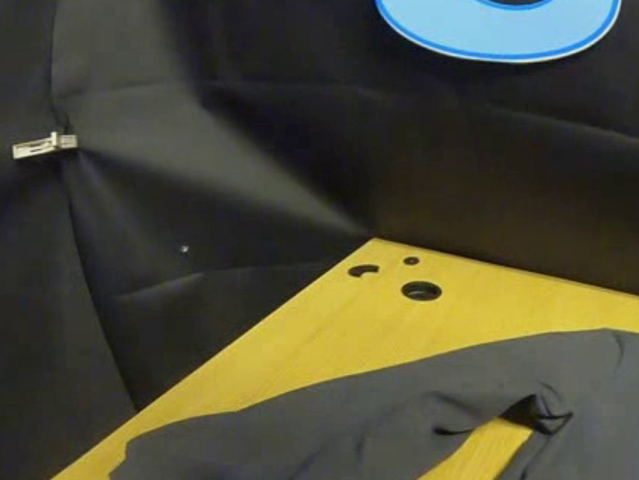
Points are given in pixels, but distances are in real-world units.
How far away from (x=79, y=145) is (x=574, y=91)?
67.9cm

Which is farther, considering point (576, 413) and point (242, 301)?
point (242, 301)

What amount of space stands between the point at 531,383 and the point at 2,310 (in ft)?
2.285

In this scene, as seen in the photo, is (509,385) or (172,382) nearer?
(509,385)

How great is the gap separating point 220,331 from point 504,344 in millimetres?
493

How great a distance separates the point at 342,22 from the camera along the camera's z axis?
58.1 cm

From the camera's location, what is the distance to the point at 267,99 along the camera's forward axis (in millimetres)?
702

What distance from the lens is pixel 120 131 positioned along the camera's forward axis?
27.37 inches

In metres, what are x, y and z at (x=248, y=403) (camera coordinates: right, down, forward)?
(-0.073, 0.173, 0.437)

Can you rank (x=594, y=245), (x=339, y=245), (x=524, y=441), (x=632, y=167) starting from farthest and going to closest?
(x=339, y=245) > (x=594, y=245) > (x=632, y=167) > (x=524, y=441)

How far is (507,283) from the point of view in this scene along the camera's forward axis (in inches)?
24.90

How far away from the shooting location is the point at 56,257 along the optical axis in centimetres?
66.5

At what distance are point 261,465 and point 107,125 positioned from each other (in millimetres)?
598

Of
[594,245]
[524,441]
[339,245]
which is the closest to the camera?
[524,441]

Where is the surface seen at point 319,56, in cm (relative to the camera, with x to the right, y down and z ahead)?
(-0.9, -28.4, 62.6)

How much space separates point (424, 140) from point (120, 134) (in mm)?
452

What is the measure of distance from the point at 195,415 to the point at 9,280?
1.338 ft

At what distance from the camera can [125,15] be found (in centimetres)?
65.9

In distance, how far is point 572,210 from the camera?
57.1 cm

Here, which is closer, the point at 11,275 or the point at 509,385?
the point at 509,385

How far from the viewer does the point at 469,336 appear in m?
0.518

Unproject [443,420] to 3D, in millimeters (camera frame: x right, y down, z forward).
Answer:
(99, 166, 361)

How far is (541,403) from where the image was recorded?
1.188 feet
